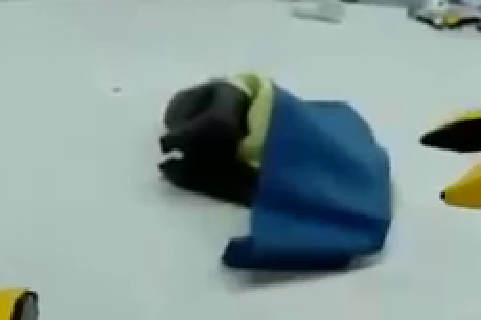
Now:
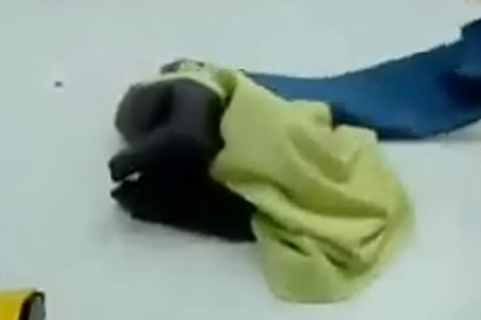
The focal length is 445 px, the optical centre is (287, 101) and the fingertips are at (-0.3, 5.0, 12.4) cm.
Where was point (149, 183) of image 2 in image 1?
[190, 162]
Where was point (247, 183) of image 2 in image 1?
[268, 162]
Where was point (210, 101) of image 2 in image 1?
[240, 98]
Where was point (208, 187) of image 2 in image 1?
[238, 167]
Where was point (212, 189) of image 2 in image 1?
[241, 168]
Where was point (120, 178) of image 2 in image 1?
[167, 152]
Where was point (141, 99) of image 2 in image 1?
[184, 100]
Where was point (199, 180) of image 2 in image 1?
[230, 162]
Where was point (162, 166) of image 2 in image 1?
[202, 143]
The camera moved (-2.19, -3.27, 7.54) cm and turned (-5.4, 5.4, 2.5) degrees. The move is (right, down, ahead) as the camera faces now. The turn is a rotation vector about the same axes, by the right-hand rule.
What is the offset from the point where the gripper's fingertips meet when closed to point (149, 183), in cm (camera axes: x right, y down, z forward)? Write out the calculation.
In image 1: (190, 162)
Lens distortion: small
Without the rotation = (190, 162) rotated by (5.4, -5.4, -2.5) degrees = (148, 126)
Parallax in y = 126 - 183 = -57 px
Pixels from centre = 126 - 101 = 25 px
Depth = (focal length * move down - pixels from centre * move ahead) / parallax = (445 * (-3.27) - 25 * 7.54) / (-57) = (-1455.15 - 188.5) / (-57) = -1643.65 / (-57) = 28.8 cm
Right of the camera: about -9.4 cm
Down from the camera: about 5.6 cm
Offset = (right, down, depth) - fingertips = (-9.4, 5.6, 28.8) - (-0.3, 5.0, 12.4) = (-9.1, 0.6, 16.4) cm
Would closing now pinch that exact spot? no
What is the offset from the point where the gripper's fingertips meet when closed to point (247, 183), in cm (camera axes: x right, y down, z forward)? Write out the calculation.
In image 1: (268, 162)
Lens distortion: small
Without the rotation = (268, 162) rotated by (5.4, -5.4, -2.5) degrees = (228, 122)
Parallax in y = 122 - 183 = -61 px
Pixels from centre = 122 - 101 = 21 px
Depth = (focal length * move down - pixels from centre * move ahead) / parallax = (445 * (-3.27) - 21 * 7.54) / (-61) = (-1455.15 - 158.34) / (-61) = -1613.49 / (-61) = 26.5 cm
Right of the camera = (x - centre x) * depth / focal length = (247 - 287) * 26.5 / 445 = -2.4 cm
Down from the camera = (y - centre y) * depth / focal length = (183 - 101) * 26.5 / 445 = 4.9 cm
Offset = (right, down, depth) - fingertips = (-2.4, 4.9, 26.5) - (-0.3, 5.0, 12.4) = (-2.1, -0.1, 14.1) cm
Would closing now pinch that exact spot? no
